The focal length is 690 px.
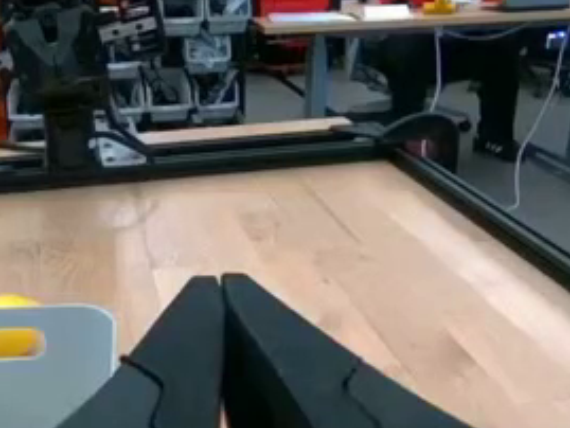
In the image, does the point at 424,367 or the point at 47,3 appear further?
the point at 47,3

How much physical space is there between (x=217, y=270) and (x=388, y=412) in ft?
1.612

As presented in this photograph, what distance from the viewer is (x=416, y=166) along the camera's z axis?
28.92 inches

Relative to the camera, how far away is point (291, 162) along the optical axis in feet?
2.494

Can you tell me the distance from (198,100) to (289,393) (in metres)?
2.254

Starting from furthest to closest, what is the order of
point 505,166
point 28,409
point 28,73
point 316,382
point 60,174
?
point 505,166 → point 60,174 → point 28,73 → point 28,409 → point 316,382

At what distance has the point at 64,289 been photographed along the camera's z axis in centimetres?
51.8

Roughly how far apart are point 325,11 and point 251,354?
245.9 cm

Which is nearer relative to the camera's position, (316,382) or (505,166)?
(316,382)

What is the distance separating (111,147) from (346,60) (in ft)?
8.858

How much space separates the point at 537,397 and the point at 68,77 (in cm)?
41.4

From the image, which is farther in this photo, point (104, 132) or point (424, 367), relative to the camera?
point (104, 132)

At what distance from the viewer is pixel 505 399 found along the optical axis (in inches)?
17.32

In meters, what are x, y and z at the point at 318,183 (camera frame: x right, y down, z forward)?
(0.031, -0.033, 0.722)

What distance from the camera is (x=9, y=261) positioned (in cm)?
55.3

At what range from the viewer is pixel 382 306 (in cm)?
51.1

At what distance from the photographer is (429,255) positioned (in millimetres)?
581

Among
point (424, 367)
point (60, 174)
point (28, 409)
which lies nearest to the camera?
point (28, 409)

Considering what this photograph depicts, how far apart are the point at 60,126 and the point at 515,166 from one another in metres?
2.690

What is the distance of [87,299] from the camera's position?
50.7cm

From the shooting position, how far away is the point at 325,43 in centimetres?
263.0

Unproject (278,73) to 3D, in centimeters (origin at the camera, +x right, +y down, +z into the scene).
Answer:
(-4.5, -76.1, 369.9)

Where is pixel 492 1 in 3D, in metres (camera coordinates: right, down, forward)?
(0.694, -0.734, 2.474)
